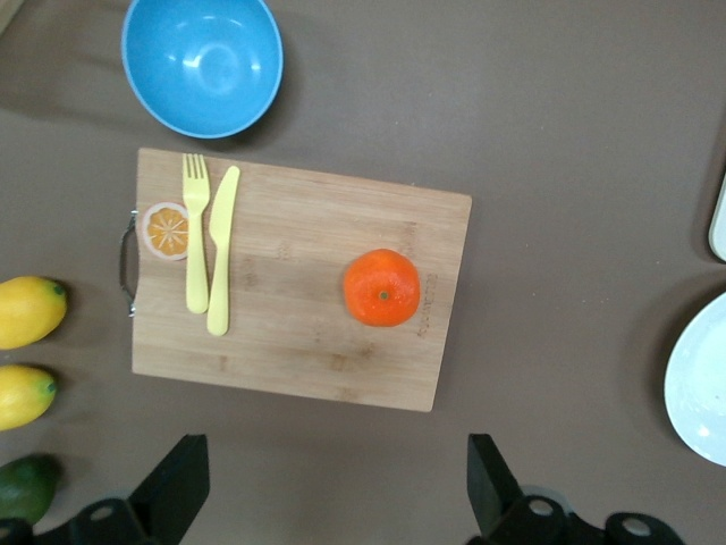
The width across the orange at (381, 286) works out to 2.7 in.
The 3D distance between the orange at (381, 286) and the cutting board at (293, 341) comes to 5.2 in.
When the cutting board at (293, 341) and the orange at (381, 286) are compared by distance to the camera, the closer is the orange.
